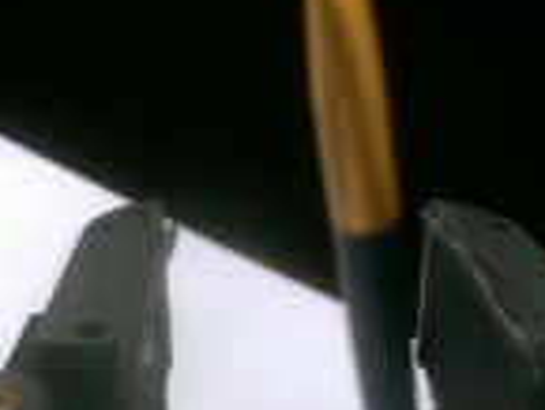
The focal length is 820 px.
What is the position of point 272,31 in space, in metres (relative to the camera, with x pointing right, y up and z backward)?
(-0.002, 0.268, -1.266)

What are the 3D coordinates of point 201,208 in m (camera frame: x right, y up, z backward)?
(-0.124, -0.006, -1.387)

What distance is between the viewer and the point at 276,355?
458mm

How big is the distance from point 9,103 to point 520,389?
151.1 centimetres

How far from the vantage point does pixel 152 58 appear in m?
1.355

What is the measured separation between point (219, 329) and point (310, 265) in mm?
875

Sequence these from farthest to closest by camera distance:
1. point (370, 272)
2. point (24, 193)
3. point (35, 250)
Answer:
point (24, 193) → point (35, 250) → point (370, 272)

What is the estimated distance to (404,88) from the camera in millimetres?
1211

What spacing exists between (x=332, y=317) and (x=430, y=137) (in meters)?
0.732

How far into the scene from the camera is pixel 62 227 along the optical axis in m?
0.507

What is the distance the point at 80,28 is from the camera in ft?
4.568

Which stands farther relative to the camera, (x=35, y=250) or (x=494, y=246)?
(x=35, y=250)

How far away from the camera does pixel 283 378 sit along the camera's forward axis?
1.441 ft

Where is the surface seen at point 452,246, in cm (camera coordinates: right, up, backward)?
(2.1, -0.5, -9.6)

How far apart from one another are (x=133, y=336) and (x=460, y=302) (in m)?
0.038

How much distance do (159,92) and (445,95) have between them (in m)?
0.471

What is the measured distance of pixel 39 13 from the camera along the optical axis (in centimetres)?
141.5

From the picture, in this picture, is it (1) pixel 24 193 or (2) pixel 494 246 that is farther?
(1) pixel 24 193

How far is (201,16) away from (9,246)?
2.964 feet

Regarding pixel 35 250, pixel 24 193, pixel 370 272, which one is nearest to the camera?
pixel 370 272

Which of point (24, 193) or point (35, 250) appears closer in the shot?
point (35, 250)

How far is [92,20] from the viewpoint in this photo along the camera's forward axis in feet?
4.533

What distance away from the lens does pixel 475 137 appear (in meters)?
1.189
